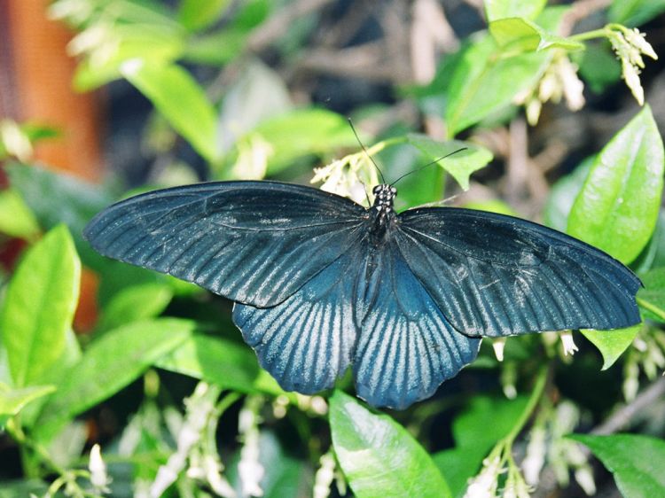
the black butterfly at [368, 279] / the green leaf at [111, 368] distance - 0.064 meters.
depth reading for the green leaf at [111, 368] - 0.259 meters.
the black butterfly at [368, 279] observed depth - 0.254 meters.
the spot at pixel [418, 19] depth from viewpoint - 0.342 meters.
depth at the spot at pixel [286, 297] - 0.248 meters.
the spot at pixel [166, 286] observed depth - 0.282 meters.
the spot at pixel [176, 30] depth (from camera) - 0.372 meters.
